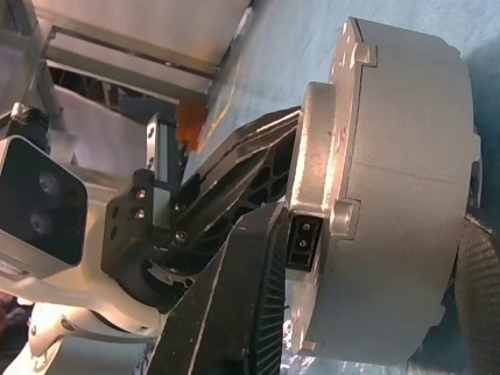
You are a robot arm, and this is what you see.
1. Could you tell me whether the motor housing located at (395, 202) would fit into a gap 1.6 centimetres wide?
No
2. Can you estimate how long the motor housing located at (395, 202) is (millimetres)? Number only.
86
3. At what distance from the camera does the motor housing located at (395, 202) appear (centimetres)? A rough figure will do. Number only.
9
